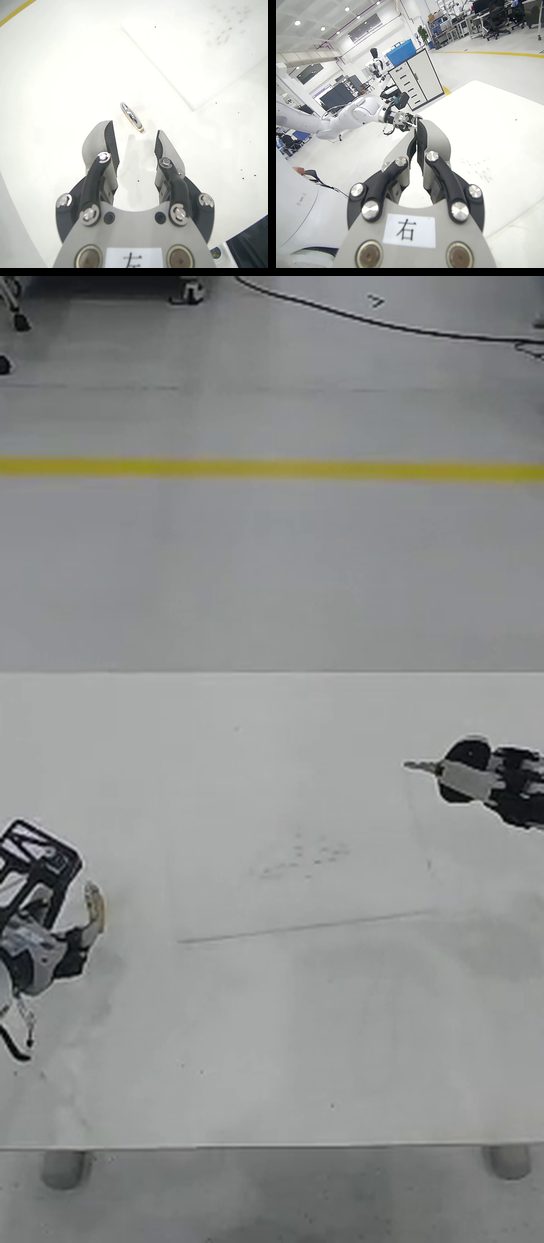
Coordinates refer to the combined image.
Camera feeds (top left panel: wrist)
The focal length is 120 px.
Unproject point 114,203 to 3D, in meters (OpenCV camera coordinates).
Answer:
(-0.032, 0.113, 0.196)

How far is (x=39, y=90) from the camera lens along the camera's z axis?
219mm

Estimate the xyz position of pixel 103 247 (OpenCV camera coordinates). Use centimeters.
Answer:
(-1.3, 4.8, 4.9)

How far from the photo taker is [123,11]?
20.9cm

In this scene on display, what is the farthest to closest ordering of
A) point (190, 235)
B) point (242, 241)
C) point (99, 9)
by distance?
point (99, 9)
point (242, 241)
point (190, 235)

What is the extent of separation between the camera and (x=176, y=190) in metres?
0.07

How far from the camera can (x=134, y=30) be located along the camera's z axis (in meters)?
0.20

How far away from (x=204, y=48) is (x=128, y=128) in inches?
7.16

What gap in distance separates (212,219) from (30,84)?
0.32 m

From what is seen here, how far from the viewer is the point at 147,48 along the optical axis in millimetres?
199

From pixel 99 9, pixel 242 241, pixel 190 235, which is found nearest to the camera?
pixel 190 235

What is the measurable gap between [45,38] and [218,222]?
451 mm

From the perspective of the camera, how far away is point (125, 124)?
0.649ft

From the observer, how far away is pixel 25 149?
21.7 centimetres

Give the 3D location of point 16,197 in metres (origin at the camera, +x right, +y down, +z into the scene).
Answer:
(-0.220, 0.119, 0.216)

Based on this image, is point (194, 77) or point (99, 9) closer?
point (194, 77)

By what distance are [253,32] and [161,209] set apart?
31.1 centimetres

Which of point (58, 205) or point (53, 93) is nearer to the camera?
point (58, 205)

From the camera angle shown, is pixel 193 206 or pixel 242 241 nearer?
pixel 193 206

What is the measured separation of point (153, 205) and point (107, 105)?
17.8cm

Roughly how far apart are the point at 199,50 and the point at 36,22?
1.080ft

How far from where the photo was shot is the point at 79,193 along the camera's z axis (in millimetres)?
76

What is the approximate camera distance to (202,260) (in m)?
0.04
